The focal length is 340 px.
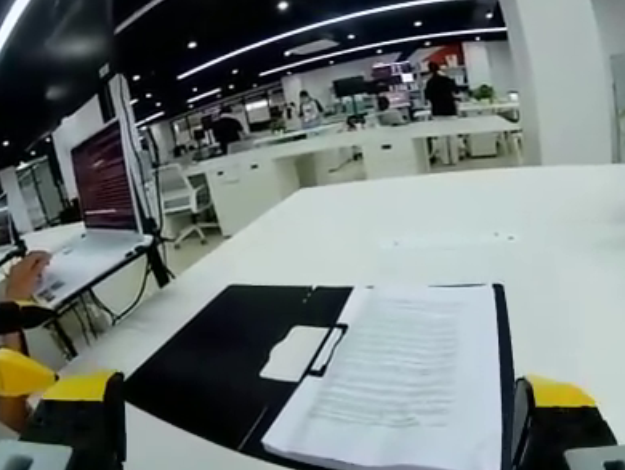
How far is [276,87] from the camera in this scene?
5821 mm

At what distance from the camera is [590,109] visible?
1924 millimetres

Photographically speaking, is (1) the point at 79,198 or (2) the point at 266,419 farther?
(1) the point at 79,198

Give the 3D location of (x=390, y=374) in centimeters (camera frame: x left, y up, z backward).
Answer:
(-8.2, -14.8, -33.0)

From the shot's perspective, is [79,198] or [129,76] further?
[129,76]

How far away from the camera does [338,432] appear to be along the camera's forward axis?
0.272m

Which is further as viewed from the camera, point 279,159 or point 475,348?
point 279,159

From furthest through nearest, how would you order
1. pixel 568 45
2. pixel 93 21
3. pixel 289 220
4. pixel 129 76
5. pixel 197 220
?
pixel 129 76, pixel 197 220, pixel 568 45, pixel 289 220, pixel 93 21

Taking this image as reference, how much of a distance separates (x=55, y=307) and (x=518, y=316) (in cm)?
69.1

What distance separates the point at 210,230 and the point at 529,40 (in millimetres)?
3489

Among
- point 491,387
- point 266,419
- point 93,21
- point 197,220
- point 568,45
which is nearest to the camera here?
point 491,387

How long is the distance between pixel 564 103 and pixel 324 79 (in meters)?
4.863

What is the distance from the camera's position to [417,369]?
325mm

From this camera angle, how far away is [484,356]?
0.312 m

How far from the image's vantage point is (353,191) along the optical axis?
43.94 inches

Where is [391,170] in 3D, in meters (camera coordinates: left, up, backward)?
(-0.591, 0.478, -2.444)

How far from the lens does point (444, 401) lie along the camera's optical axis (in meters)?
0.273

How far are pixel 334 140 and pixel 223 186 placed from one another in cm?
107.4

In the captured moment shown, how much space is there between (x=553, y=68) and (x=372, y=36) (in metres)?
4.568

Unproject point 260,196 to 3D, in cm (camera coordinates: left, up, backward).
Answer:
(44.1, 32.6, -283.4)

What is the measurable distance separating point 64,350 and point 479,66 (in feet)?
23.954

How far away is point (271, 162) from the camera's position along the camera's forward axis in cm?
274.3

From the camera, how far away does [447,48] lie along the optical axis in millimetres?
5527
